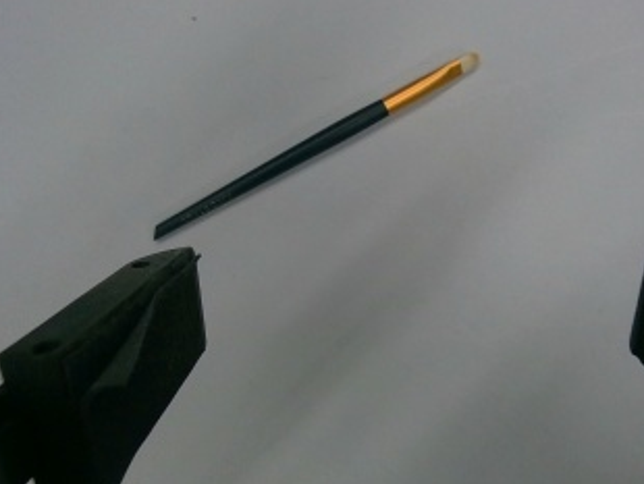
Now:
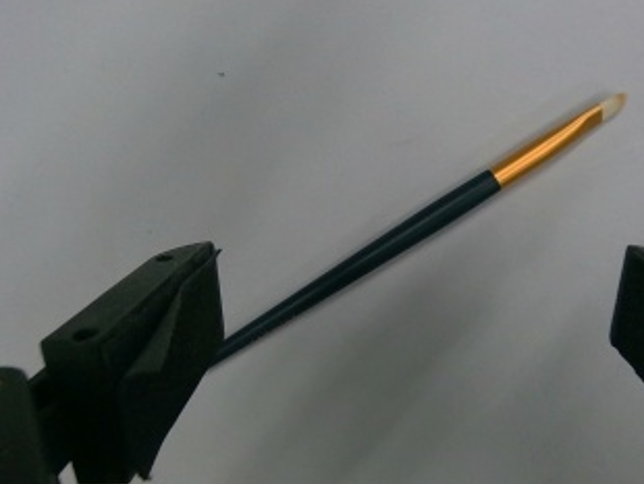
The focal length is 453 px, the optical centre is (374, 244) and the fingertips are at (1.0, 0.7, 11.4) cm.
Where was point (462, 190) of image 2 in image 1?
[358, 112]
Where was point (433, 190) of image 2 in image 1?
[341, 112]
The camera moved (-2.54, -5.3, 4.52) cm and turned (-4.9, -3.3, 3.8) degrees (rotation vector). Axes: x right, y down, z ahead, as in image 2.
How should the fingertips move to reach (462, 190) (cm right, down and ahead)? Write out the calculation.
In image 1: (358, 112)
Lens distortion: small
With the camera's turn undone = (358, 112) rotated by (4.9, 3.3, -3.8) degrees = (374, 69)
Disparity in y = 69 - 190 = -121 px
Pixels from centre = 69 - 244 = -175 px
Depth = (focal length * move down - pixels from centre * move ahead) / disparity = (453 * (-5.3) - (-175) * 4.52) / (-121) = (-2400.9 - (-791)) / (-121) = -1609.9 / (-121) = 13.3 cm
Right of the camera = (x - centre x) * depth / focal length = (462 - 374) * 13.3 / 453 = 2.6 cm
Down from the camera = (y - centre y) * depth / focal length = (190 - 244) * 13.3 / 453 = -1.6 cm
Offset = (right, down, depth) - fingertips = (2.6, -1.6, 13.3) - (1.0, 0.7, 11.4) = (1.6, -2.3, 1.9) cm
Would the fingertips close on that exact spot? no
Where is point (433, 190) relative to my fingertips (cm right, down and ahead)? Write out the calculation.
In image 1: (341, 112)
Lens distortion: small
With the camera's turn undone = (341, 112) rotated by (4.9, 3.3, -3.8) degrees = (356, 71)
Disparity in y = 71 - 190 = -119 px
Pixels from centre = 71 - 244 = -173 px
Depth = (focal length * move down - pixels from centre * move ahead) / disparity = (453 * (-5.3) - (-173) * 4.52) / (-119) = (-2400.9 - (-781.96)) / (-119) = -1618.94 / (-119) = 13.6 cm
Right of the camera = (x - centre x) * depth / focal length = (433 - 374) * 13.6 / 453 = 1.8 cm
Down from the camera = (y - centre y) * depth / focal length = (190 - 244) * 13.6 / 453 = -1.6 cm
Offset = (right, down, depth) - fingertips = (1.8, -1.6, 13.6) - (1.0, 0.7, 11.4) = (0.8, -2.3, 2.2) cm
Would the fingertips close on that exact spot? no
